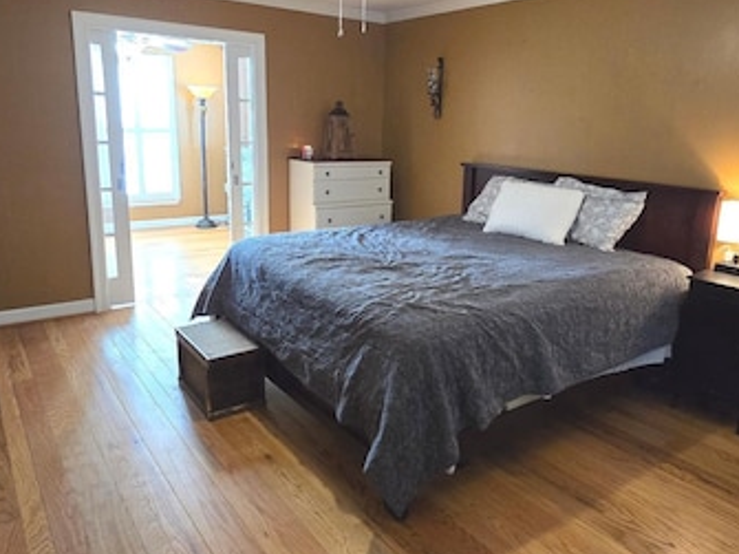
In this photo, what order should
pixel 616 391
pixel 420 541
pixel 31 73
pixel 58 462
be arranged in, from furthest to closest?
pixel 31 73 → pixel 616 391 → pixel 58 462 → pixel 420 541

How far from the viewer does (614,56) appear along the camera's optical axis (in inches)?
142

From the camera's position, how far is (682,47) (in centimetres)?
324

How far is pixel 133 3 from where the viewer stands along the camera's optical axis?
13.7ft

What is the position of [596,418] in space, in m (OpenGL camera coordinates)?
(1.16, -0.71, -2.98)

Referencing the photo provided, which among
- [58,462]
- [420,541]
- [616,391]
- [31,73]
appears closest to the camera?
[420,541]

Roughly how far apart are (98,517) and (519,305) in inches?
70.2

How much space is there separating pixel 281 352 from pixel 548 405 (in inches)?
48.3

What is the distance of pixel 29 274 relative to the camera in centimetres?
420

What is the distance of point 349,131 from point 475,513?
389cm

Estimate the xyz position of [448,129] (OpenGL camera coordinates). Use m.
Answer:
(0.68, 1.24, -4.93)

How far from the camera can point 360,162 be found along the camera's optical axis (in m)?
5.15

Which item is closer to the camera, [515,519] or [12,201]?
[515,519]

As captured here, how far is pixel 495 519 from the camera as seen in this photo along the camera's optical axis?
2213mm

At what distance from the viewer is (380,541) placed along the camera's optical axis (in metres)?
2.11

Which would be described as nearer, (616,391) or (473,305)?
(473,305)

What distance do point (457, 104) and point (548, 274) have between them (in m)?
2.44

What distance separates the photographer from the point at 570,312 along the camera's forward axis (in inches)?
101

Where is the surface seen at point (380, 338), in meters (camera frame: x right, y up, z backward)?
(0.05, -0.22, -2.19)

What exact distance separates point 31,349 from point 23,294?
24.9 inches

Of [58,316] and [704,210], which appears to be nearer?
[704,210]

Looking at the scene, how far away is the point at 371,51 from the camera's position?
5422 mm

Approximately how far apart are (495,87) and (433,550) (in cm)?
346
